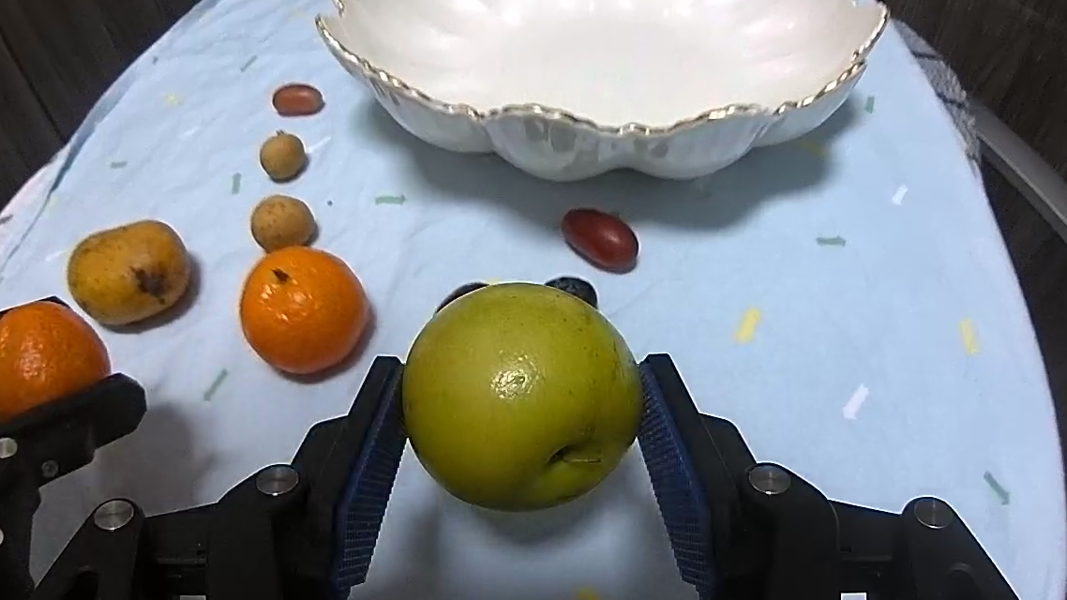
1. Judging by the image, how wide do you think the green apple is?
roughly 45 millimetres
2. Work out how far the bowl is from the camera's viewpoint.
The bowl sits about 331 millimetres away.
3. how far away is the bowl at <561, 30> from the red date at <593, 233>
roughly 164 millimetres
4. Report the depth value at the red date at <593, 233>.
About 217 millimetres from the camera.
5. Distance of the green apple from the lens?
94 millimetres from the camera.
